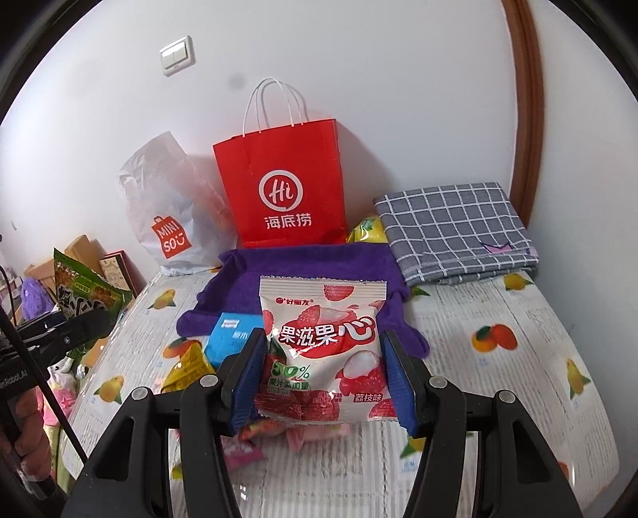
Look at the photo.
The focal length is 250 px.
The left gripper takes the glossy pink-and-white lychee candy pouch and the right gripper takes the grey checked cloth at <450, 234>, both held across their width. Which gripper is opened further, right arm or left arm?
right arm
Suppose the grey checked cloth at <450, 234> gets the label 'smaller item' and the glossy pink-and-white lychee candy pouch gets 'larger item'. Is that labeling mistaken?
yes
